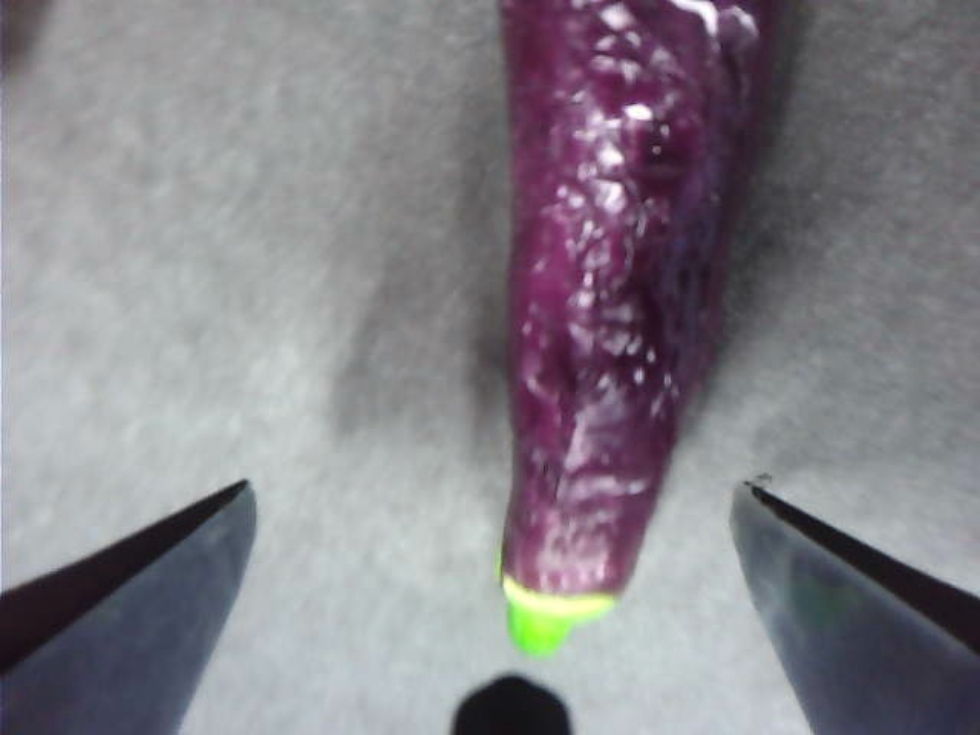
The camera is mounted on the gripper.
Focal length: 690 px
the eggplant seen at (634, 95) left or right of hand: right
